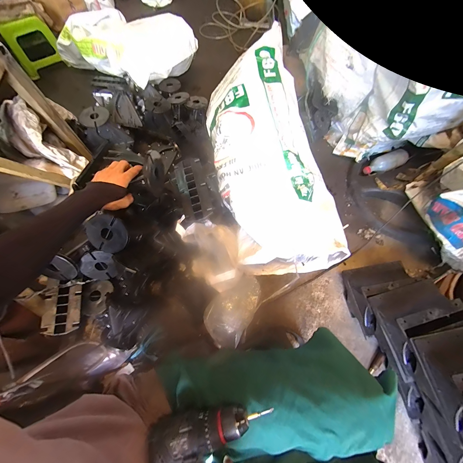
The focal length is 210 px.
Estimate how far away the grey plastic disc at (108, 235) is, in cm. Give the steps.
Edge pixels: (85, 232), (128, 232)
True size ≈ 12.1 cm
Apparent size = 128 − 85 = 43 px
Depth = focal length × true size ÷ apparent size = 210 × 12.1 ÷ 43 = 59.1 cm
